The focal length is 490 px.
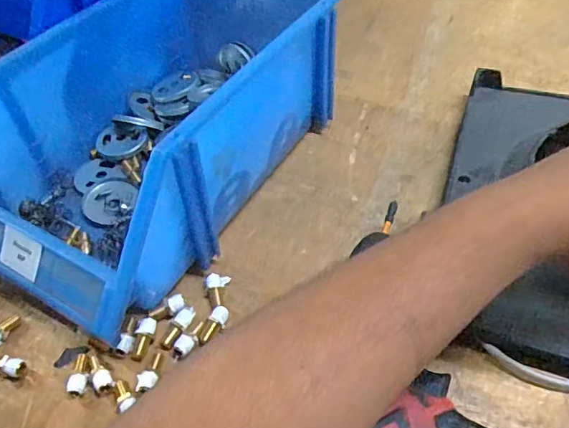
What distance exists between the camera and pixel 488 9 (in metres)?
0.67

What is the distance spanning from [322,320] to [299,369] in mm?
25

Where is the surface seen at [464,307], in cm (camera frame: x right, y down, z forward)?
(8.3, 4.3, 23.5)

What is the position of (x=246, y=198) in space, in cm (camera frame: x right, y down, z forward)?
(-3.3, -1.3, 42.5)

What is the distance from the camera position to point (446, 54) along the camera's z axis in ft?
1.96

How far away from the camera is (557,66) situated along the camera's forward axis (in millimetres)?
574

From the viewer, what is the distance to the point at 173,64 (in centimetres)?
51.3

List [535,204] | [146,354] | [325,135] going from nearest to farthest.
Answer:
1. [535,204]
2. [146,354]
3. [325,135]

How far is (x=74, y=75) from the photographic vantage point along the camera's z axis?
422 millimetres

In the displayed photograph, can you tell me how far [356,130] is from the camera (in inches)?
19.83

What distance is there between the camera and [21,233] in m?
0.34

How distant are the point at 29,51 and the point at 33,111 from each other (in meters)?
0.05

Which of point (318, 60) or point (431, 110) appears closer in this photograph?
point (318, 60)

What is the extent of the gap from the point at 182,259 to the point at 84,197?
128 mm

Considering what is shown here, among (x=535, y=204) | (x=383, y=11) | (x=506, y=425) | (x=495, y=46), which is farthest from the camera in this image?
(x=383, y=11)

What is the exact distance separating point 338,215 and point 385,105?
169 mm

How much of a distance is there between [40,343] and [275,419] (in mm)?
225

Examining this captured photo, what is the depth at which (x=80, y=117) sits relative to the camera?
0.44m

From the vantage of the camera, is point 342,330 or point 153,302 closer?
point 342,330

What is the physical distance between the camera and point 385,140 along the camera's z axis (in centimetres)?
49.5

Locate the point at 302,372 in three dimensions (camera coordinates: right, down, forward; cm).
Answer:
(0.8, 6.9, 21.4)

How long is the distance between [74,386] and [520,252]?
10.80 inches

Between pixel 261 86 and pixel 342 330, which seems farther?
pixel 261 86
